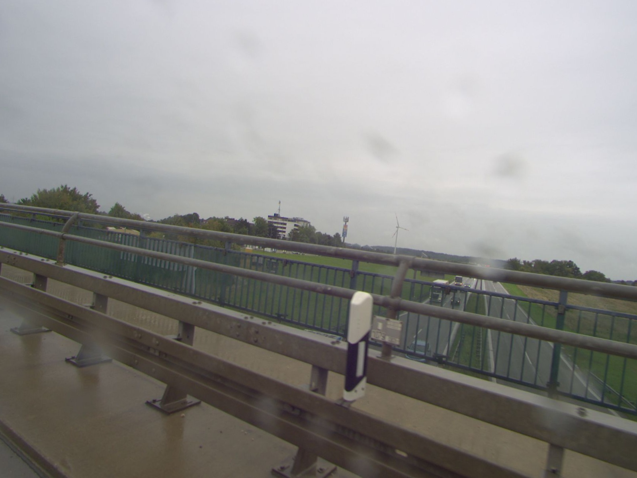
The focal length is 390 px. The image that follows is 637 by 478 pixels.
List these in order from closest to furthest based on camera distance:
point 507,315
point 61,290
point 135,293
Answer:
point 507,315, point 61,290, point 135,293

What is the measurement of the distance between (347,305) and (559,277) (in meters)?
3.57

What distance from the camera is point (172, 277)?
7.30 meters

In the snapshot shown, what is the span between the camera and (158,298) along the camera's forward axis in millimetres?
7329

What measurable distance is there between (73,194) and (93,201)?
10.0 ft

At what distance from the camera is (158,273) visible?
7656mm

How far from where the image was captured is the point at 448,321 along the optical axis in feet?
14.6

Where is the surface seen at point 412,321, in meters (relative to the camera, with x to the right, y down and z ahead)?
(1.15, 0.97, 4.70)

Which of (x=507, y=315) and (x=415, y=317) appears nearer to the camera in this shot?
(x=507, y=315)

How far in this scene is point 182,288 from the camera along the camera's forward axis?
7.26 meters

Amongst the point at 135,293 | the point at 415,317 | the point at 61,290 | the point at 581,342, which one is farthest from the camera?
the point at 135,293

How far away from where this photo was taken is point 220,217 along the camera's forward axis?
68029mm

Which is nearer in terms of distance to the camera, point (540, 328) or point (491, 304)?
point (540, 328)

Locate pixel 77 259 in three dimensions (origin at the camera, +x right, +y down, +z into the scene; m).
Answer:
(-5.56, 0.48, 9.41)

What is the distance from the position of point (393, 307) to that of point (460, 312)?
83cm

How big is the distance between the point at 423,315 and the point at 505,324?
0.94m

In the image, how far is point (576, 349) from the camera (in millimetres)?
3737

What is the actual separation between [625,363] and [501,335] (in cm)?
110

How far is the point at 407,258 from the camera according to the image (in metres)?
2.33

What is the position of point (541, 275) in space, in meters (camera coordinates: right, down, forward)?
(1.10, 0.17, 1.88)

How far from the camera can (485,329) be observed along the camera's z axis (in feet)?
13.9

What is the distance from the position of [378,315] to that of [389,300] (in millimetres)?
244
